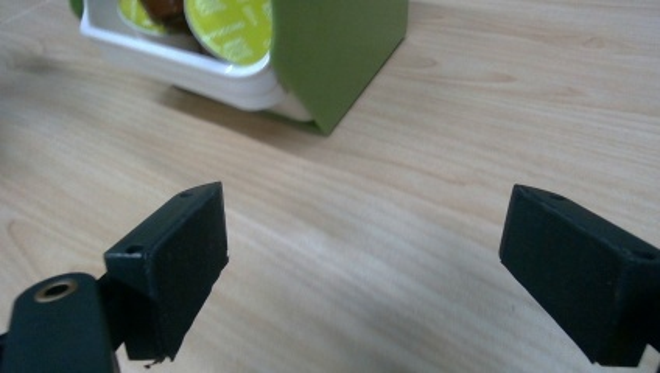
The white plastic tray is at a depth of 14 cm.
